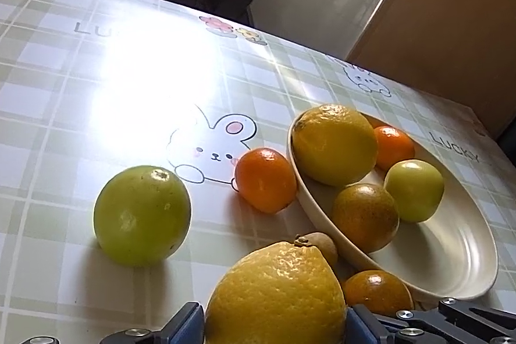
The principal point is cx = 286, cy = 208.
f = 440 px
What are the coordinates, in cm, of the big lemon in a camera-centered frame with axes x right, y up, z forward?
[0.1, -3.2, 13.3]
